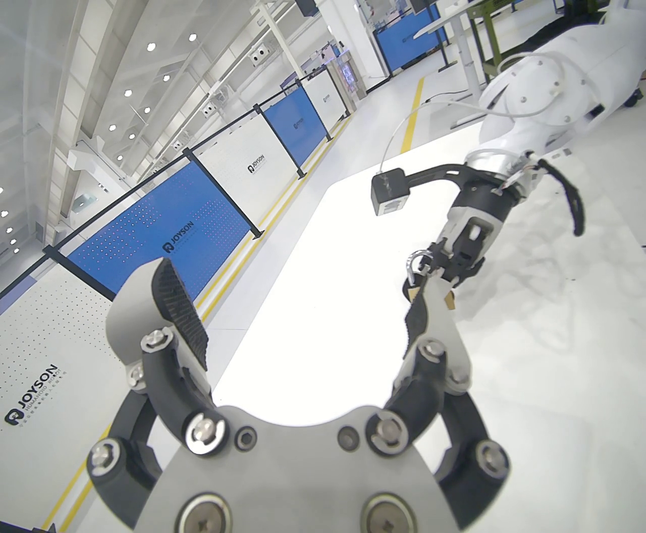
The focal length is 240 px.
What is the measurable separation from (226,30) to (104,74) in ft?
8.797

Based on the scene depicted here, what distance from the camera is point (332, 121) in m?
4.586

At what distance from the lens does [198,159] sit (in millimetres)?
2486

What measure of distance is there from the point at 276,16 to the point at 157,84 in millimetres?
2882

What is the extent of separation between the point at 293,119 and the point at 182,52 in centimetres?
326.6

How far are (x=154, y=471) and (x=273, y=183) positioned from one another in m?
3.474

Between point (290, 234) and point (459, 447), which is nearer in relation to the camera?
point (459, 447)

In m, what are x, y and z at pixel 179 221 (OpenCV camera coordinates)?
(-1.172, -0.438, 2.213)

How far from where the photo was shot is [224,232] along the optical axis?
8.428ft

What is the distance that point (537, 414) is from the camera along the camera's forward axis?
0.617 feet

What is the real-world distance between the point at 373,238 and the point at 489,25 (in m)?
1.492

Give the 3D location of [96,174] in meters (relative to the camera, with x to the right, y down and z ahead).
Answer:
(-4.107, -1.860, 4.496)

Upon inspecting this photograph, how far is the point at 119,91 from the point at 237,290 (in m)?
5.059

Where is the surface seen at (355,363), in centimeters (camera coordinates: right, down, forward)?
(6.7, 12.8, 32.5)

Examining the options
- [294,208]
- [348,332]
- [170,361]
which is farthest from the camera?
[294,208]

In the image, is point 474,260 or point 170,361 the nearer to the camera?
point 170,361

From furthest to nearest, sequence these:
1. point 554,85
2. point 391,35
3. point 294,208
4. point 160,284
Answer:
point 391,35
point 294,208
point 554,85
point 160,284

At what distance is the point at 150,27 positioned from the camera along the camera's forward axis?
3590 millimetres

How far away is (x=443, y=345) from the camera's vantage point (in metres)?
0.084

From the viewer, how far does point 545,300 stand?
0.812 feet

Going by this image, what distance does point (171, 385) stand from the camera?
7.0cm

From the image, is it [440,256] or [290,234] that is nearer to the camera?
[440,256]

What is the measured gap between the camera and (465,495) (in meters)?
0.055
